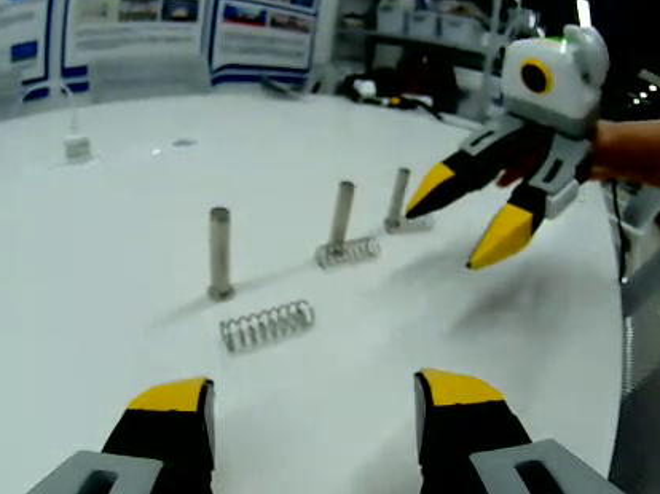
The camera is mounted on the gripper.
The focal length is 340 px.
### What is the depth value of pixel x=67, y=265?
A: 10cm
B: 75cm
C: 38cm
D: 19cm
D

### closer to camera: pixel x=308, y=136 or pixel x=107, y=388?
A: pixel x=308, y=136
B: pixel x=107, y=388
B

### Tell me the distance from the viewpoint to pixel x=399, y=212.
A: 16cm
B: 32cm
B

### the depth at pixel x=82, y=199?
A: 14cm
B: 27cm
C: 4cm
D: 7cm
B

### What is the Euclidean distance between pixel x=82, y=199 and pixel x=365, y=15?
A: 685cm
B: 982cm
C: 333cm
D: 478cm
C

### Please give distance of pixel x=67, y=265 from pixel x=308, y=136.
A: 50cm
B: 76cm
A

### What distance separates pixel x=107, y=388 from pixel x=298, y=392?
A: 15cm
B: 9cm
B

